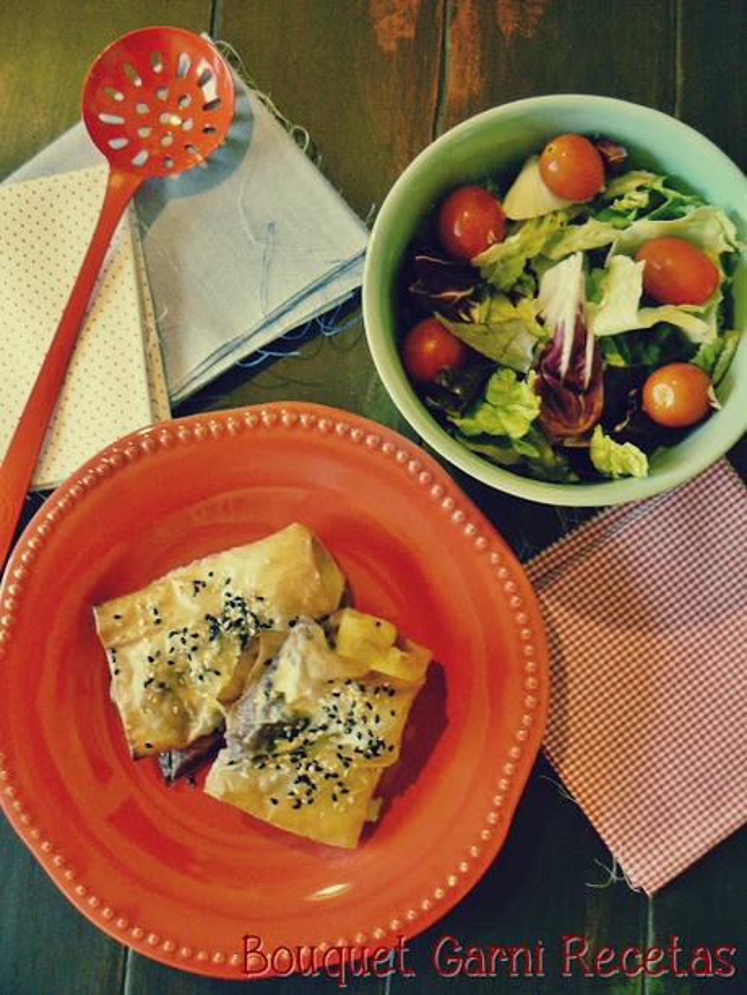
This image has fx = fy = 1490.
The cherry tomato at [676, 271] sits 619 mm from the camera.
In this image, the depth of the purple radicchio leaf at [569, 356] is roughly 623 mm.
In camera coordinates, the salad in bowl at [570, 312] has a depth of 621 mm.
The vector from the salad in bowl at [570, 312] to the cherry tomato at [676, 271] has a length of 47 mm.
Looking through the camera, point [671, 505] is about 690 mm away.
The pastry roll at [208, 632] has a depth from the camera of 668 mm.
The camera sees point [590, 133] at a depth of 632 mm.
